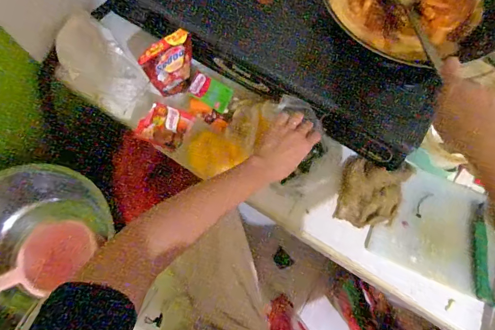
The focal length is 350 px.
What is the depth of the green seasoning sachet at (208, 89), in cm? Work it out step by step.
Opposite edges: (190, 78), (232, 102)
Physical size: about 9.6 cm
Size in pixels = sqrt((232 - 190)^2 + (102 - 78)^2) = 48 px
Depth = focal length * physical size / size in pixels = 350 * 9.6 / 48 = 70.0 cm
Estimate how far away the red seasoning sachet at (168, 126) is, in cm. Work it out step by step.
Opposite edges: (138, 120), (182, 140)
Physical size: about 9.1 cm
Size in pixels = sqrt((182 - 138)^2 + (140 - 120)^2) = 48 px
Depth = focal length * physical size / size in pixels = 350 * 9.1 / 48 = 66.4 cm
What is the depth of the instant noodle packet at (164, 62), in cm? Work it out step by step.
Opposite edges: (173, 32), (173, 95)
Physical size: about 12.5 cm
Size in pixels = 95 - 32 = 63 px
Depth = focal length * physical size / size in pixels = 350 * 12.5 / 63 = 69.4 cm
